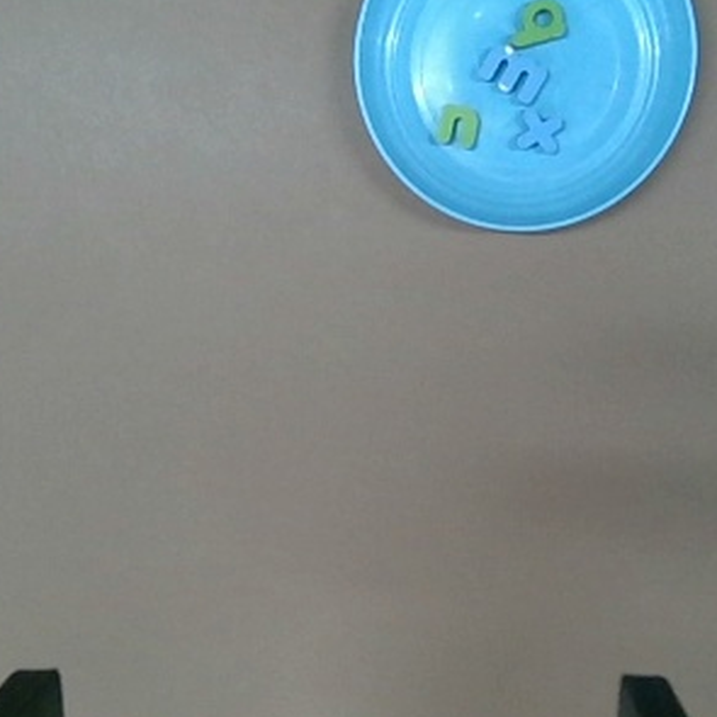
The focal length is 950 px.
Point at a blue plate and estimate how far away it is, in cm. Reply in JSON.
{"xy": [528, 40], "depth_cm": 56.1}
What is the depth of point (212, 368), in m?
0.617
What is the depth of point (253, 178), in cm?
59.3
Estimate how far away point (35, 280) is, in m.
0.612
